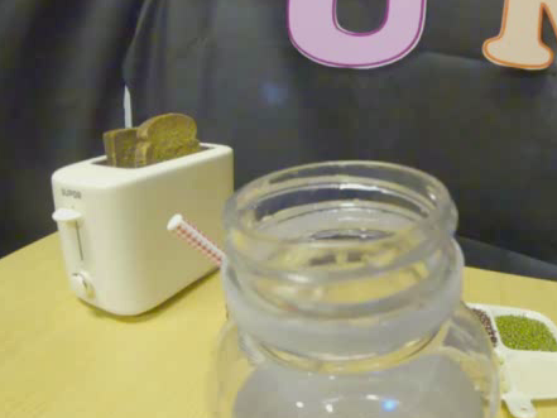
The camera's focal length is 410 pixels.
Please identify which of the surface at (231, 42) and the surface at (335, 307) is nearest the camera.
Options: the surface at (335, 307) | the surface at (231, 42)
the surface at (335, 307)
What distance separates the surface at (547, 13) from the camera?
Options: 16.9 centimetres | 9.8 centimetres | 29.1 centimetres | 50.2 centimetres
50.2 centimetres
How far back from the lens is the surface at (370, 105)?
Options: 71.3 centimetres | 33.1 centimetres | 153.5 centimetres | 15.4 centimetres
71.3 centimetres
